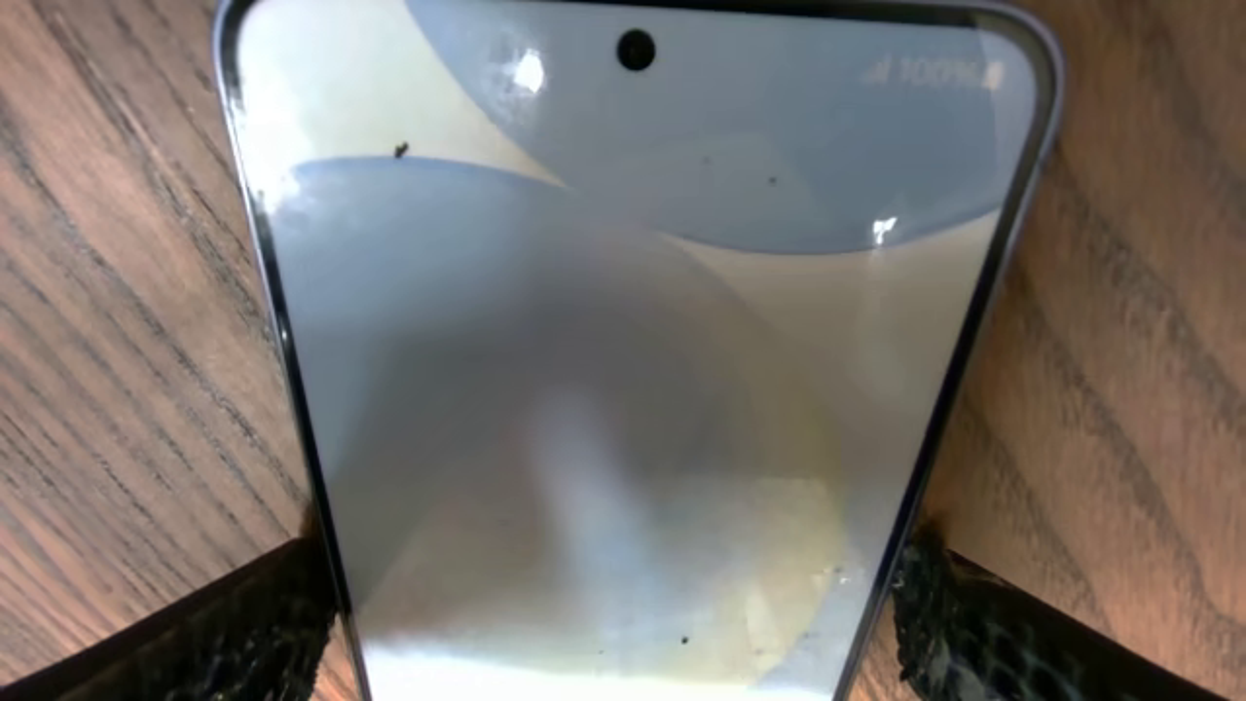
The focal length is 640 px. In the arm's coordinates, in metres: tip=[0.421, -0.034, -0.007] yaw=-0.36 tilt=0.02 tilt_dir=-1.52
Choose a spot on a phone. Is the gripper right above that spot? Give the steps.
Phone: pixel (633, 217)
Going straight down, the gripper lands at: (618, 575)
Error right in the image: about 0.002 m
Error up in the image: about 0.055 m
Image right, in the arm's axes = (cos(yaw), sin(yaw)) = (cos(-0.36), sin(-0.36)) = (0.936, -0.352)
Image up, in the arm's axes = (-sin(yaw), cos(yaw)) = (0.352, 0.936)
Move = error right * image right + error up * image up = 0.002 * (0.936, -0.352) + 0.055 * (0.352, 0.936) = (0.021, 0.051) m
Target = tip + move = (0.421, -0.034) + (0.021, 0.051) = (0.442, 0.017) m
Distance to move = sqrt(0.021^2 + 0.051^2) = 0.055 m
Lined up (within 0.02 m)? 0.055 >= 0.02, so no
